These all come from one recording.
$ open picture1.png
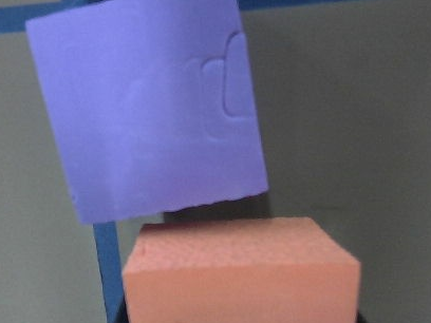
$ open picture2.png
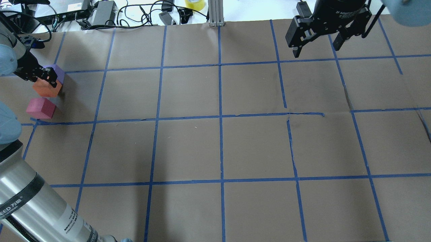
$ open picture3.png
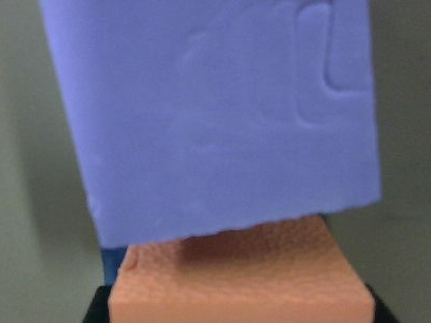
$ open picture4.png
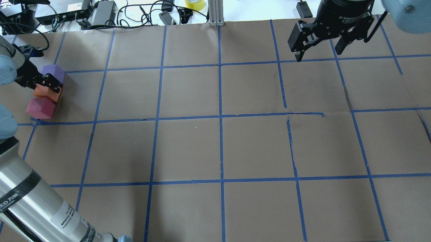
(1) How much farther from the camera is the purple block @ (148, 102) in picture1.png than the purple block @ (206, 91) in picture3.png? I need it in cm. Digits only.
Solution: 4.5
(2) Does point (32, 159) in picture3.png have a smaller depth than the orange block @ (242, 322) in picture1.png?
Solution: no
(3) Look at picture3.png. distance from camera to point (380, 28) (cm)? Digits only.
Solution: 15.0
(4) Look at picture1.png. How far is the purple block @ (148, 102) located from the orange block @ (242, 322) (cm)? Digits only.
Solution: 6.4
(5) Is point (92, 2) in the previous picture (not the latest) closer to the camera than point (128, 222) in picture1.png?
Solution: yes
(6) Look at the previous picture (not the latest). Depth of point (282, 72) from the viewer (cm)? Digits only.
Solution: 9.3
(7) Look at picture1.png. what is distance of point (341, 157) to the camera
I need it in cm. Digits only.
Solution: 20.1
